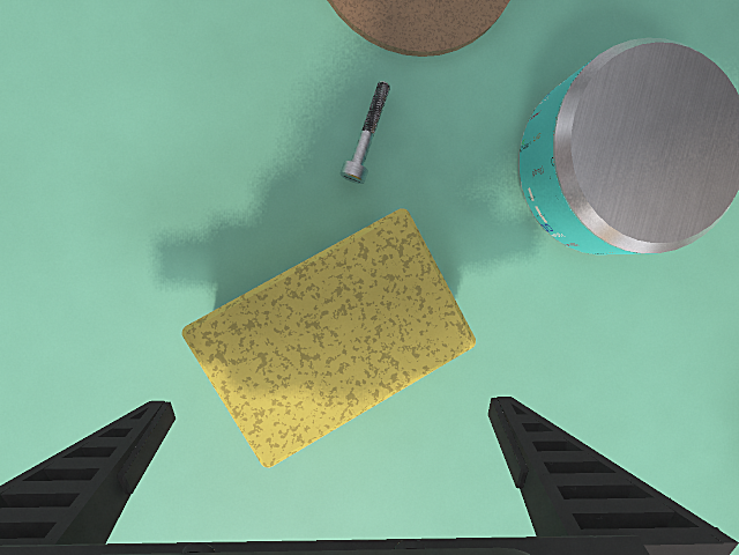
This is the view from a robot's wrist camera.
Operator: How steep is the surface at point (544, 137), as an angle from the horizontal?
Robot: Around 90 deg.
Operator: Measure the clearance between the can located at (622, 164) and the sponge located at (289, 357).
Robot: Around 5.8 cm.
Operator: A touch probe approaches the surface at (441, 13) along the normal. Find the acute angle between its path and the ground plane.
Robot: Around 90 deg.
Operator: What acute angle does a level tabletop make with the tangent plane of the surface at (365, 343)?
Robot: Around 0 deg.
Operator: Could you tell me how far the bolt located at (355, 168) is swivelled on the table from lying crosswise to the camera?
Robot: Around 71 deg.
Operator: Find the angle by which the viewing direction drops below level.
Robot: Around 83 deg.
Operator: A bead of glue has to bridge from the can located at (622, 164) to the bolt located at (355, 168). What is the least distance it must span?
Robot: Around 6.4 cm.
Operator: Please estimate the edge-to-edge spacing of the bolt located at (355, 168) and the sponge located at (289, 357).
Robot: Around 1.8 cm.
